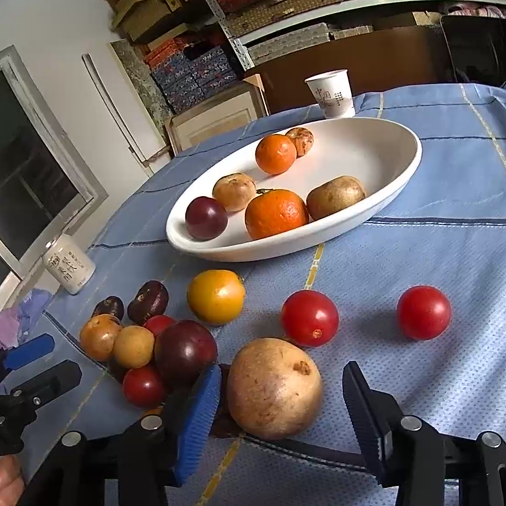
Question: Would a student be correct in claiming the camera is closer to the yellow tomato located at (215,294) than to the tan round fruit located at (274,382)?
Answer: no

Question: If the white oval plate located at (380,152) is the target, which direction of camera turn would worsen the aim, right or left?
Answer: left

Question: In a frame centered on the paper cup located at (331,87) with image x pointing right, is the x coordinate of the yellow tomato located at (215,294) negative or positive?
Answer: negative

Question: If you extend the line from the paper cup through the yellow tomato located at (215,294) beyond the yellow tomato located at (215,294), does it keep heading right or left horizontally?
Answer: left

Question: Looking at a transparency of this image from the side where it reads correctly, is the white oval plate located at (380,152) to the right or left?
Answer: right

